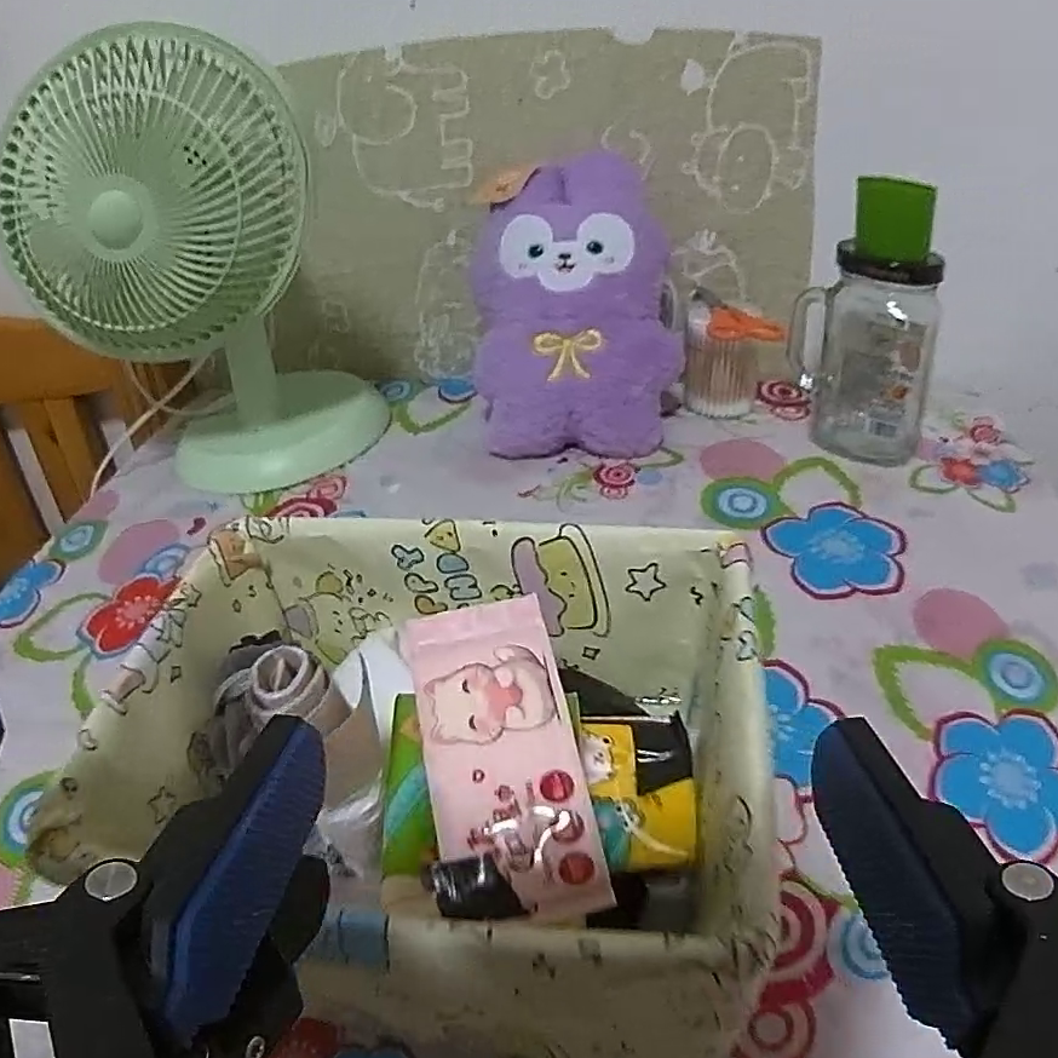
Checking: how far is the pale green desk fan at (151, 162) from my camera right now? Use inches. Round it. about 13 inches
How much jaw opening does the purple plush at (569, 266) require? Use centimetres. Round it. about 12 centimetres
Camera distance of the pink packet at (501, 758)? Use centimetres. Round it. about 18 centimetres
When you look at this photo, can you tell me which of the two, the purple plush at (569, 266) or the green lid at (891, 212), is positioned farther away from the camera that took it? the purple plush
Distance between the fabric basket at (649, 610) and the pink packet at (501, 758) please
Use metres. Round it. about 0.10 metres
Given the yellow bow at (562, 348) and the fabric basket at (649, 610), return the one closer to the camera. the fabric basket
